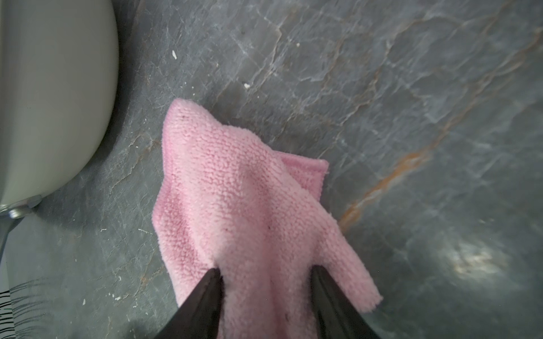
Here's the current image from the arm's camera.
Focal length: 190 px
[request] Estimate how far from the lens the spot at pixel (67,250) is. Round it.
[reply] About 28cm
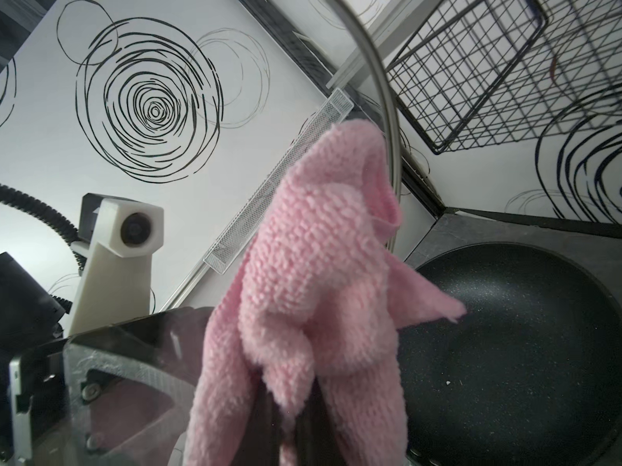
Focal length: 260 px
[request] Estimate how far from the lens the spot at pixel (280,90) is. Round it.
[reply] About 61cm
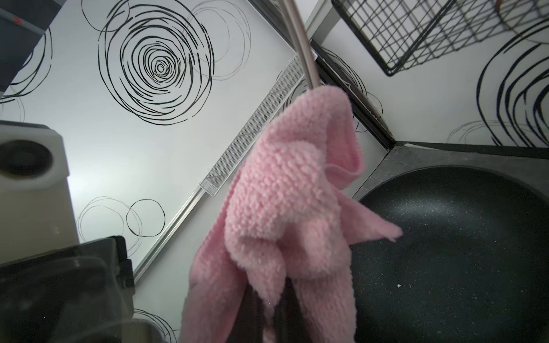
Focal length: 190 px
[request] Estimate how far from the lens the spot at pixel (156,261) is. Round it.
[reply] About 64cm
